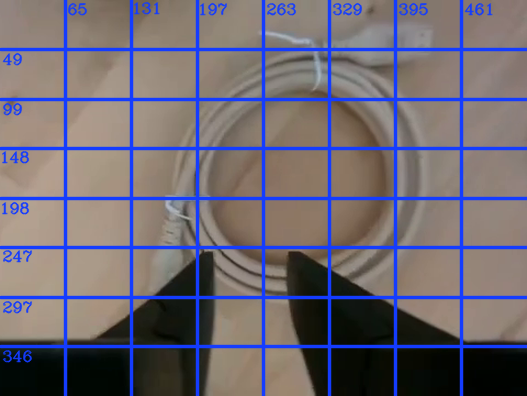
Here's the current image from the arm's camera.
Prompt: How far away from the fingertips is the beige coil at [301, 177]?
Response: 10.5 cm.

